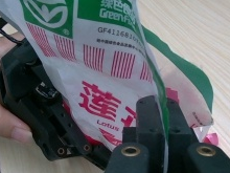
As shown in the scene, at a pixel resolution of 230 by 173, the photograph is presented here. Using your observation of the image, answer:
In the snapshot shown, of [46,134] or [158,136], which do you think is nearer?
[158,136]

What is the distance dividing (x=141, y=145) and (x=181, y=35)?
340mm

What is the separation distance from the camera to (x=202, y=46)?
0.355 metres

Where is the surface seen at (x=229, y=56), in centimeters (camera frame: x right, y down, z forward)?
(17.5, -4.6, 33.5)

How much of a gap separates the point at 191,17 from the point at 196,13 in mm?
20

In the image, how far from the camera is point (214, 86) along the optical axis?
29.2cm

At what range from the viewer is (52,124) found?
7.27 inches

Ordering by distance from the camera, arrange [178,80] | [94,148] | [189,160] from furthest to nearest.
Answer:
[94,148]
[178,80]
[189,160]

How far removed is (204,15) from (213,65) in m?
0.149

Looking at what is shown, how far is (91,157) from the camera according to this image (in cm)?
18.1

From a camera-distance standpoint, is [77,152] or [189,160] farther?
[77,152]

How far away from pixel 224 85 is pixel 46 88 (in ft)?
0.747

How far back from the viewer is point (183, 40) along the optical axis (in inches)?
14.51

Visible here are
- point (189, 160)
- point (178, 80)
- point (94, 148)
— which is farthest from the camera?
point (94, 148)

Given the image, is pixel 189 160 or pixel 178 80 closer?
pixel 189 160

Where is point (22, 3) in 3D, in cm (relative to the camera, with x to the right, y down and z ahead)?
(-3.6, -3.2, 9.5)

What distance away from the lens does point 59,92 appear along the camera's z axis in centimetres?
18.2

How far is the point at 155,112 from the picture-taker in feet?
0.307

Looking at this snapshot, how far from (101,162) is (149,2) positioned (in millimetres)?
374

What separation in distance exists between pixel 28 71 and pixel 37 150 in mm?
103

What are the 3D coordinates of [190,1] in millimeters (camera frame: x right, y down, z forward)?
(156, -174, 464)

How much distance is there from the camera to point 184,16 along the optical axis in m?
0.422

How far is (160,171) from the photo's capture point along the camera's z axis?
80 millimetres
